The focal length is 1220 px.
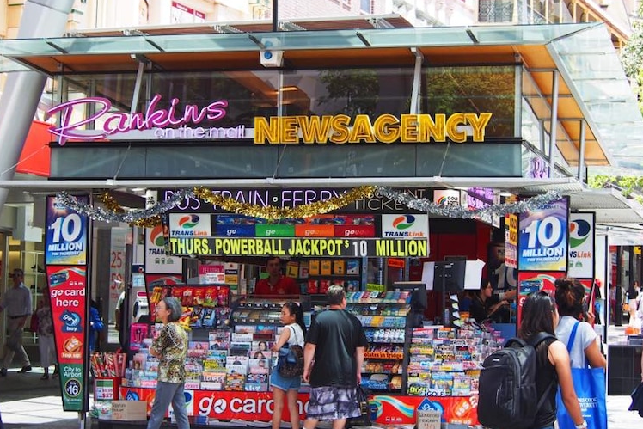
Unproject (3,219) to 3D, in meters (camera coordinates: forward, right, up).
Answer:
(22.64, -5.90, -0.10)

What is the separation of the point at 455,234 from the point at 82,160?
30.1ft

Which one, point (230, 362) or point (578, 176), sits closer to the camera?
point (230, 362)

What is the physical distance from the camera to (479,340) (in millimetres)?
13191

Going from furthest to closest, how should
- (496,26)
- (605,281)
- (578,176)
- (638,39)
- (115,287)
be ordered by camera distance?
1. (638,39)
2. (115,287)
3. (605,281)
4. (578,176)
5. (496,26)

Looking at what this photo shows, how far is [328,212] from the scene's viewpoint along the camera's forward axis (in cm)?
1352

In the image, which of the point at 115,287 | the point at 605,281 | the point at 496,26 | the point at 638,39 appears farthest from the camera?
the point at 638,39

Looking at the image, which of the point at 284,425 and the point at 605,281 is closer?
the point at 284,425

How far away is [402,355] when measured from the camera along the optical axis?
1297cm

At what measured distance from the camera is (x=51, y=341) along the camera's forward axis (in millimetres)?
20711

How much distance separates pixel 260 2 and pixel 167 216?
51.7 feet

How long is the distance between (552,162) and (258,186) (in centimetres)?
366

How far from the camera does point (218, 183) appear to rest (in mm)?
12846

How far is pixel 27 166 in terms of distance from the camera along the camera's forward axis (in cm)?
1657

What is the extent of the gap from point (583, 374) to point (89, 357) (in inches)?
273

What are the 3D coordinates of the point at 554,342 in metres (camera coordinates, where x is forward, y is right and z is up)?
(7.18, 1.37, -0.76)

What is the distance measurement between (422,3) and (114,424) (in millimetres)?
22166

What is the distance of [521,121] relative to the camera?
12629 millimetres

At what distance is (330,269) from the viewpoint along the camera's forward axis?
16687 millimetres

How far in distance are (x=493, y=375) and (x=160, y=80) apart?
7.55 meters

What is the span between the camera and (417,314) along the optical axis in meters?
13.5

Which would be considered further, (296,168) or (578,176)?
(578,176)

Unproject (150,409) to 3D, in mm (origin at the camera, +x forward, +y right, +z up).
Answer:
(13120, -1836, -2100)
